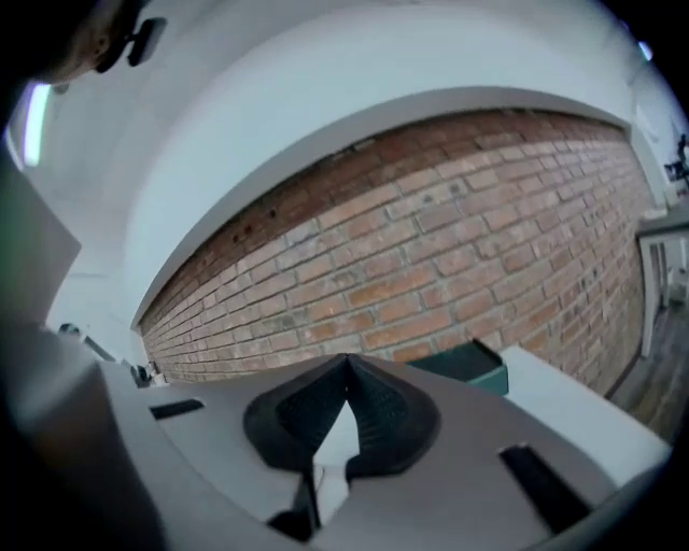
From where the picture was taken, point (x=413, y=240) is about 39.7 centimetres away.
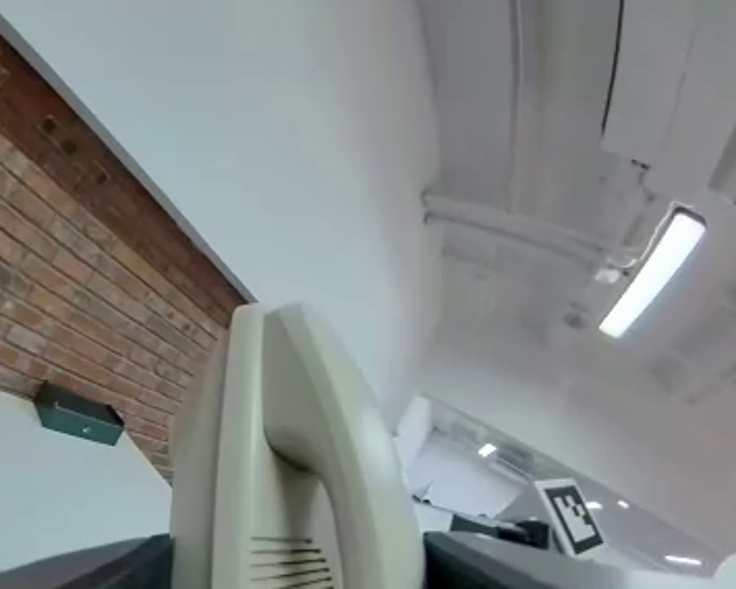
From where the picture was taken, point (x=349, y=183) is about 145.1 centimetres away.
